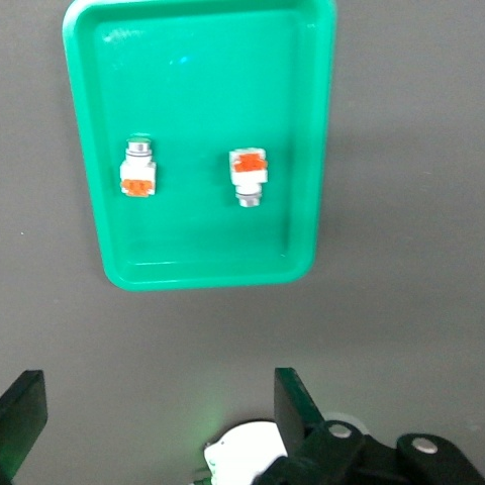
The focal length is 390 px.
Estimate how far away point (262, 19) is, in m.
0.397
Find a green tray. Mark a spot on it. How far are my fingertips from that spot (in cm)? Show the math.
Where the fingertips would meet: at (161, 394), depth ~ 16.4 cm
Green tray: at (208, 78), depth ~ 42.2 cm
Ahead = object depth - fingertip depth = 42.2 - 16.4 = 25.8 cm
Right of the fingertips ~ 3.5 cm
Down from the fingertips ~ -24.5 cm
Distance = sqrt(ahead**2 + right**2 + down**2) = sqrt(25.8**2 + 3.5**2 + (-24.5)**2) = 35.8 cm
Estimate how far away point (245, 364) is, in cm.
60.4
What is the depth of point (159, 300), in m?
0.551
